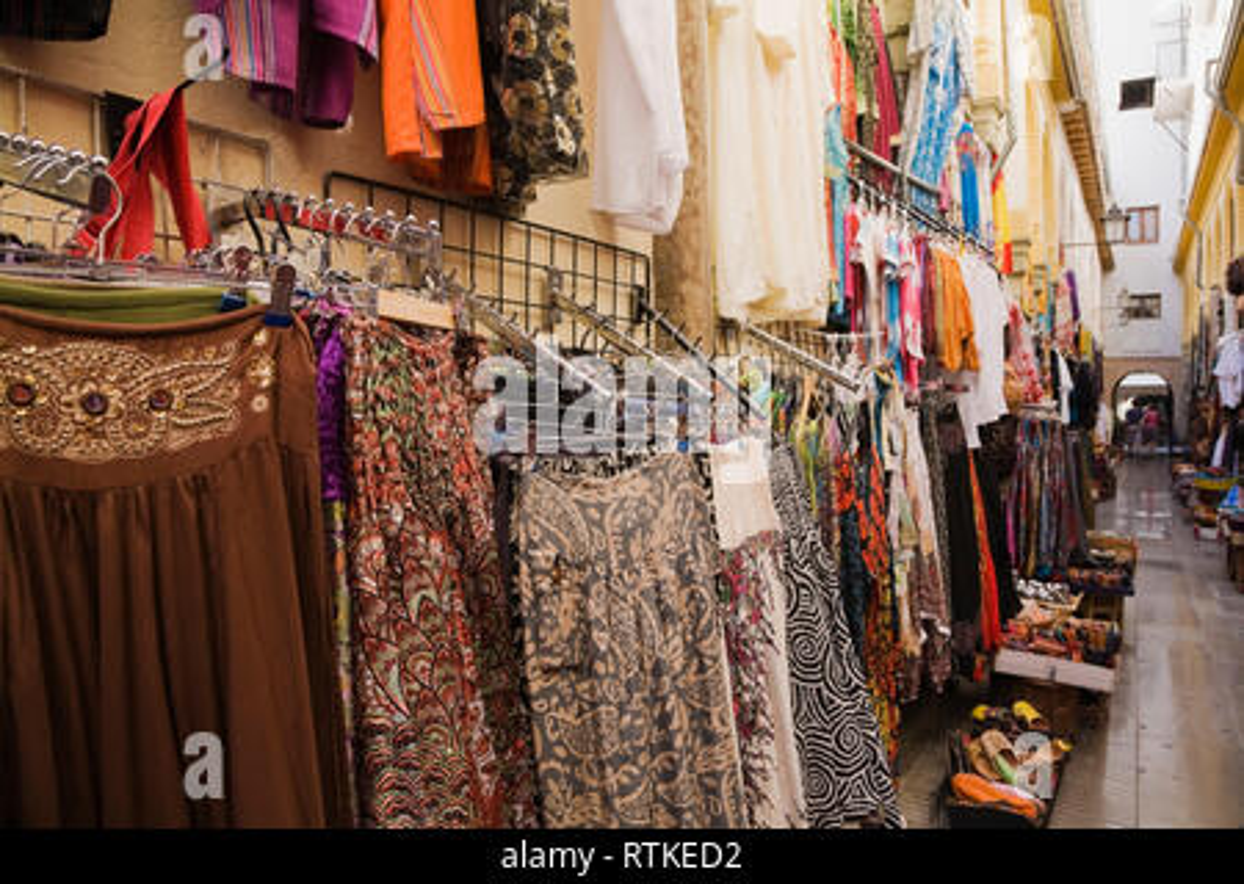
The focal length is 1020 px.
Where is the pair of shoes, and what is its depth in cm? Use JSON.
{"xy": [996, 796], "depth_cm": 313.2}
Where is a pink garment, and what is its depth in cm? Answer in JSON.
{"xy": [910, 313], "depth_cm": 363.3}
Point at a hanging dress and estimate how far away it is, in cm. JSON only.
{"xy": [827, 675], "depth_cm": 222.1}
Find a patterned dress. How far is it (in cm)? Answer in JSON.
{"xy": [427, 595], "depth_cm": 153.3}
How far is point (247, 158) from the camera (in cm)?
188.0
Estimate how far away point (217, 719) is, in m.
1.35
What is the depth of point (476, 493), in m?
1.64
